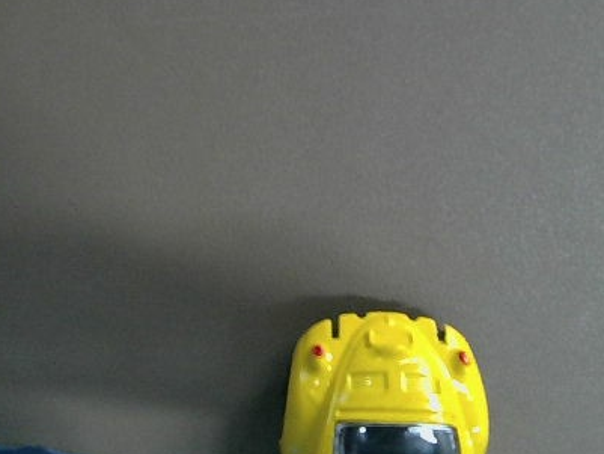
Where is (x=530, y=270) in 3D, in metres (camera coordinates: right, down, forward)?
(0.056, 0.011, 0.172)

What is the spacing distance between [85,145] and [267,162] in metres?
0.04

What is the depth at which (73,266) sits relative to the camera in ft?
0.56

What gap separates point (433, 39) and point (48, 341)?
118 millimetres

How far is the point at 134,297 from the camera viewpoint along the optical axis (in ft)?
0.56

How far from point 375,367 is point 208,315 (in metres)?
0.04

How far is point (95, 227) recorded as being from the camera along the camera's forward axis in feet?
0.55

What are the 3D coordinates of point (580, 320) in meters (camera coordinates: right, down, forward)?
(0.070, 0.023, 0.175)

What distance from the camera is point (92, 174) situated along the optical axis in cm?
16.4

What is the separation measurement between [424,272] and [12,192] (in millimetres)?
101

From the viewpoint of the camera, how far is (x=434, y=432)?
147mm

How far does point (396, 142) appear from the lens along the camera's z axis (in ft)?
0.54

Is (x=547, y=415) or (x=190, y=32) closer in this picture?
(x=190, y=32)

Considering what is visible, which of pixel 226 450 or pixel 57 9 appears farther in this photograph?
pixel 226 450

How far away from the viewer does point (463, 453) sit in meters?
0.15

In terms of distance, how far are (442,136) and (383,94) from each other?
0.02m

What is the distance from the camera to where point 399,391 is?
150 mm

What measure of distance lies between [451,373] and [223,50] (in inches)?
3.52

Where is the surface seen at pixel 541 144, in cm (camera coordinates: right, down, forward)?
(5.7, -2.0, 16.5)

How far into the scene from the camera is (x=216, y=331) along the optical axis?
0.570ft

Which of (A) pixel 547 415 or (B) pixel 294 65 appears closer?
(B) pixel 294 65
